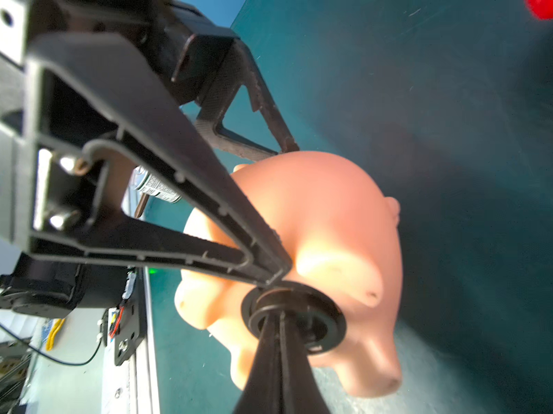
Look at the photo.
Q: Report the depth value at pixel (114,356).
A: Maybe 32.8cm.
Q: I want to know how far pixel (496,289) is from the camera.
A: Somewhere near 11.9cm.
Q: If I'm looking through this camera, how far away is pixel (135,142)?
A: Looks like 6.2cm.
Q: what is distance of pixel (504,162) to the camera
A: 13.1cm or so.
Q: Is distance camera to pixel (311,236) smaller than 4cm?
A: no
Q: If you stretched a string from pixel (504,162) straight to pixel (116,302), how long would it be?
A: Approximately 45.4cm.
